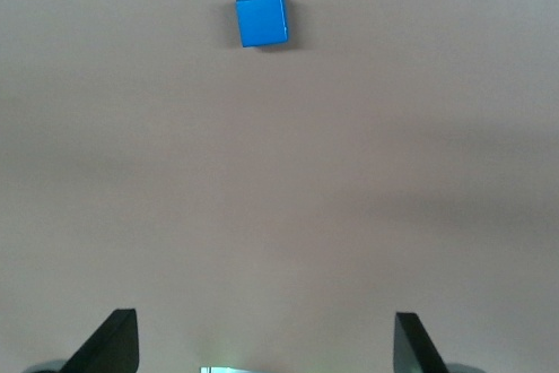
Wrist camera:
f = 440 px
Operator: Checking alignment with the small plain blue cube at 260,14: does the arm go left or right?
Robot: Left, that's it.
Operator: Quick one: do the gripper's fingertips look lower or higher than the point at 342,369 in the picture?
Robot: In the picture, the gripper's fingertips appear higher than the point at 342,369.
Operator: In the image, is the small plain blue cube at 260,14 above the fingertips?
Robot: Yes.
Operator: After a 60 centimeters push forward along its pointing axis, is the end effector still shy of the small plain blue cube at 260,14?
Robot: No
